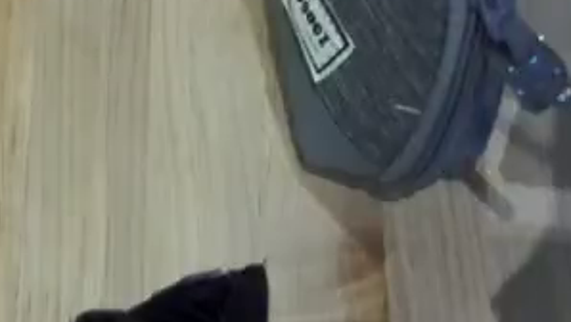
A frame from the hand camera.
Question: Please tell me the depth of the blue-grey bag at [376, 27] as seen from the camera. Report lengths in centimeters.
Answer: Estimated at 23.4 centimeters.

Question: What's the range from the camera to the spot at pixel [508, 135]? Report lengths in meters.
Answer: Estimated at 0.290 meters.

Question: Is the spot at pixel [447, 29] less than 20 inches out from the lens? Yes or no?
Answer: yes

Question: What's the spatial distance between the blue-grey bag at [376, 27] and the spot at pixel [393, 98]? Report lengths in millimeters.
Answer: About 24 millimeters, straight-line.

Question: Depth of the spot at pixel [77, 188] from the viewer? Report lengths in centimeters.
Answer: Close to 26.4 centimeters.

